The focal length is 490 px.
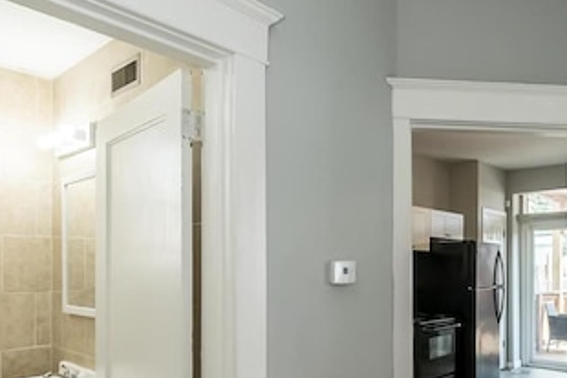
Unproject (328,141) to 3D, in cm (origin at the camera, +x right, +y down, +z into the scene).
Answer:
(18, -16, 180)

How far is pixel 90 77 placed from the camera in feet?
9.46

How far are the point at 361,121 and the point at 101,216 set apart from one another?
1.13 metres

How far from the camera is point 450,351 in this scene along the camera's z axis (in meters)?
4.70

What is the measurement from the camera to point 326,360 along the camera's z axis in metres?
1.69

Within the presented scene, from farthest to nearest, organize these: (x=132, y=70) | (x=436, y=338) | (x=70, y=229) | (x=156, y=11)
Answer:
(x=436, y=338)
(x=70, y=229)
(x=132, y=70)
(x=156, y=11)

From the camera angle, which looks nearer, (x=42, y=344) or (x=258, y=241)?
(x=258, y=241)

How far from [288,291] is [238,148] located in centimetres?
48

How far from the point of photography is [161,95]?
1.76 metres

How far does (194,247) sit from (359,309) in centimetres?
66

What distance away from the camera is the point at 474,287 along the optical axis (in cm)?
494

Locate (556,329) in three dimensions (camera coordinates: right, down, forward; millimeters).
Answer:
(3965, 2032, 6378)

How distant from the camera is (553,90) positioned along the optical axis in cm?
211

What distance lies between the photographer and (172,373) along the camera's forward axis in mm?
1589

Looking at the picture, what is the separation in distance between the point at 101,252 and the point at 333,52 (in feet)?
4.04

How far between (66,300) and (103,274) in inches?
38.6

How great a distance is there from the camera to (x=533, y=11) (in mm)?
2225

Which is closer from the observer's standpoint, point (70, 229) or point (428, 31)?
point (428, 31)

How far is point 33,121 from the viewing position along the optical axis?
3179 mm

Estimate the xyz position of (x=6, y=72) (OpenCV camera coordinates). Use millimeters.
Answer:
(-1519, -629, 3136)

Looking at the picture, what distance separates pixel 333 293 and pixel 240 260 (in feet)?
1.44

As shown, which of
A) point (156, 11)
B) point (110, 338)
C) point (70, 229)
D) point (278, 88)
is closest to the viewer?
point (156, 11)
